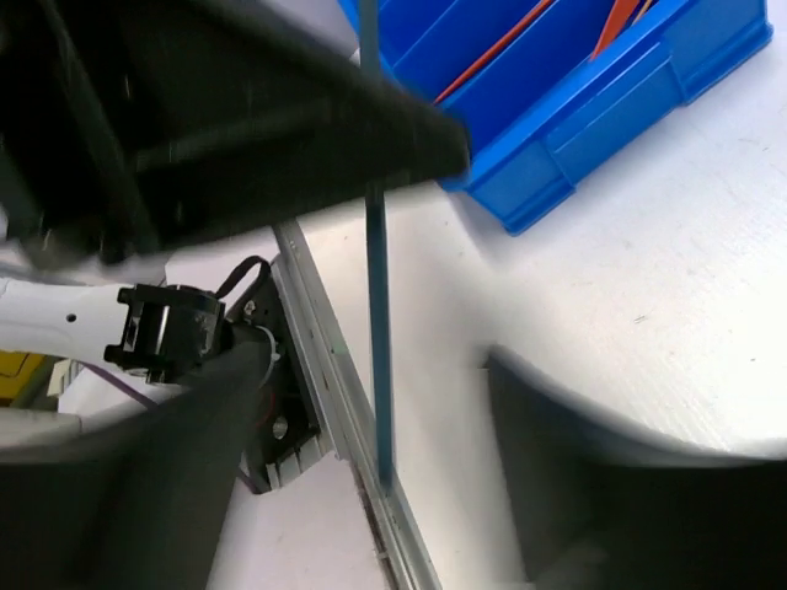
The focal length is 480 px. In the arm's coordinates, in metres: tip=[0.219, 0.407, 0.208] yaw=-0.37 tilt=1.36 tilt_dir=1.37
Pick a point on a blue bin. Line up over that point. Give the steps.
Blue bin: pixel (547, 111)
Going straight down, the gripper lands at: (585, 431)
Error right in the picture ≈ 0.035 m (measured parallel to the ground, though from here the point appears left of the landing spot)
Error up in the picture ≈ 0.158 m
Picture right, in the arm's axes = (cos(yaw), sin(yaw)) = (cos(-0.37), sin(-0.37)) = (0.932, -0.362)
Picture up, in the arm's axes = (-sin(yaw), cos(yaw)) = (0.362, 0.932)
Move = error right × picture right + error up × picture up = 0.035 × (0.932, -0.362) + 0.158 × (0.362, 0.932) = (0.090, 0.135) m
Target = tip + move = (0.219, 0.407) + (0.090, 0.135) = (0.309, 0.542) m
Length of the move = √(0.090² + 0.135²) = 0.162 m
Lined up before the move (within 0.02 m)? 0.162 ≥ 0.02, so no
